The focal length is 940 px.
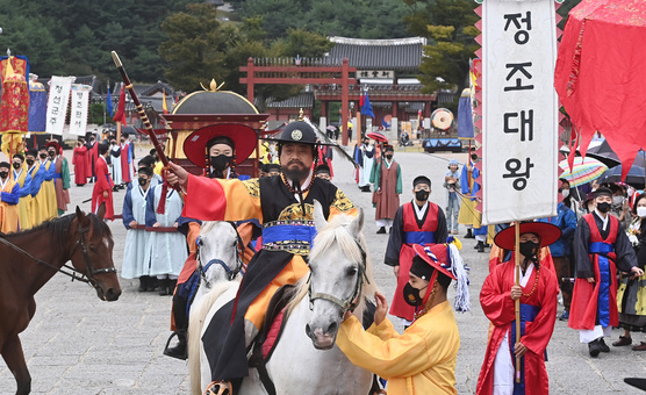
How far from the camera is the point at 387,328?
4.90 metres

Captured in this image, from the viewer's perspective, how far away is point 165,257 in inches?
539

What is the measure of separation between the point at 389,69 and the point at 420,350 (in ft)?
239

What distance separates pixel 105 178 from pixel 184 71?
144 ft

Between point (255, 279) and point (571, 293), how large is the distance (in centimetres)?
750

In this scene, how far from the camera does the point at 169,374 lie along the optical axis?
29.0ft

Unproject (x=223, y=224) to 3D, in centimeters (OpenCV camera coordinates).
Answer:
(-72, 20, 679)

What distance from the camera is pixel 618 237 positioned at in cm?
998

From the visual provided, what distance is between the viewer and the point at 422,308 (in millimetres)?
4861

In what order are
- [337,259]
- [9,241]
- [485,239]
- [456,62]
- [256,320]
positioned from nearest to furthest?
[337,259]
[256,320]
[9,241]
[485,239]
[456,62]

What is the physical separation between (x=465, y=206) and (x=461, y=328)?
8.18 m

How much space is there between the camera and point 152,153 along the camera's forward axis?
16813 mm

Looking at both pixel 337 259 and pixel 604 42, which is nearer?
pixel 337 259

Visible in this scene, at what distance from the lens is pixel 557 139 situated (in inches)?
235

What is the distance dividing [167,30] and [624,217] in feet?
166

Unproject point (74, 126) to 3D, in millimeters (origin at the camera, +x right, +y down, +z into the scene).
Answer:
(-8072, -2328, 30367)

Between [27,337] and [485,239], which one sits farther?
[485,239]

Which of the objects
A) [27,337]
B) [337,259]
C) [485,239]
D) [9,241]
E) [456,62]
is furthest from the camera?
[456,62]

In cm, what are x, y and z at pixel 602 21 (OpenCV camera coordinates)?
(158, -100, 540)

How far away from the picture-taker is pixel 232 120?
49.0 feet

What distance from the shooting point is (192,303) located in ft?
22.5

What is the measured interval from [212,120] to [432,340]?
36.6 feet

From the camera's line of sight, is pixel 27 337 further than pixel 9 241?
Yes
